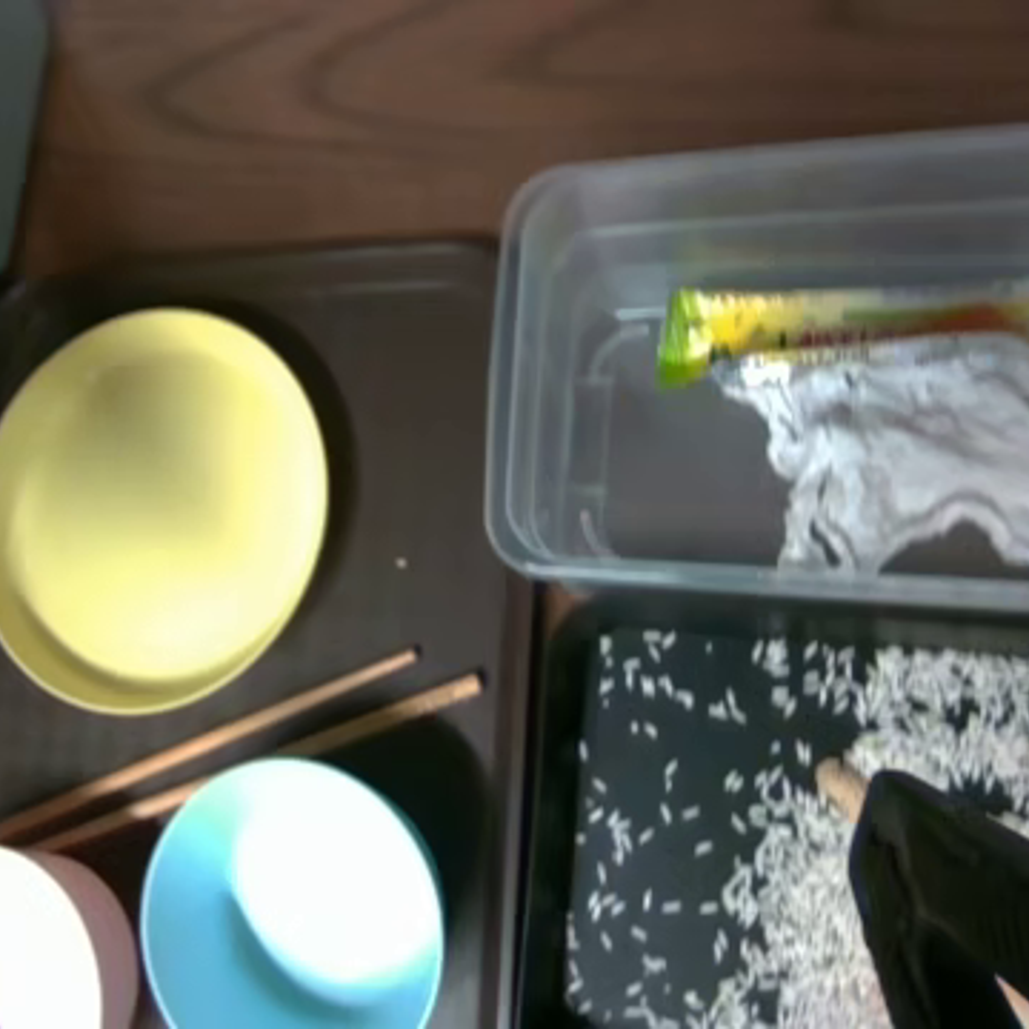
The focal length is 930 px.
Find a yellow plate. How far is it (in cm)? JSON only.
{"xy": [152, 475], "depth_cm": 44.1}
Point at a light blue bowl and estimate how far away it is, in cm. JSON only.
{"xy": [241, 904], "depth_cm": 38.9}
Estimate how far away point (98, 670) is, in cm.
43.0
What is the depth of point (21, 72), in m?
0.51
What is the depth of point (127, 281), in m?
0.47
